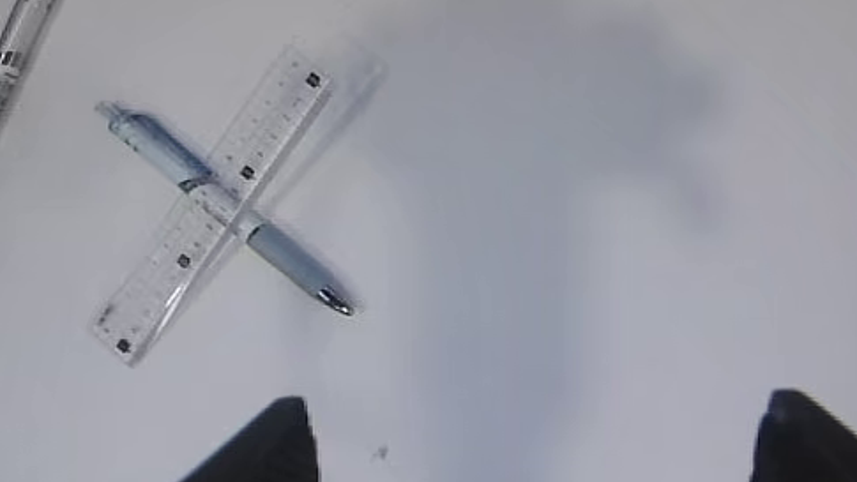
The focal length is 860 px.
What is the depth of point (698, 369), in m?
0.36
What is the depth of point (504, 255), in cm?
37.0
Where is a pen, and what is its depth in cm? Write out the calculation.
Pixel: (142, 133)
Edges: (106, 102), (352, 309)
Size in the image = √((352 - 106)² + (309 - 102)²) = 322 px
Physical size ≈ 14.9 cm
Distance = focal length · physical size / size in the image = 860 · 14.9 / 322 = 39.8 cm
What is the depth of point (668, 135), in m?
0.36
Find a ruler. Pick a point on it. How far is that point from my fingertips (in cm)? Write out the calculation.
Where the fingertips would meet: at (528, 418), depth ≈ 12.1 cm
Ruler: at (292, 92), depth ≈ 36.6 cm
Ahead = object depth - fingertip depth = 36.6 - 12.1 = 24.5 cm
Right of the fingertips ≈ -10.2 cm
Down from the fingertips ≈ -8.6 cm
Distance = √(ahead² + right² + down²) = √(24.5² + (-10.2)² + (-8.6)²) = 27.9 cm
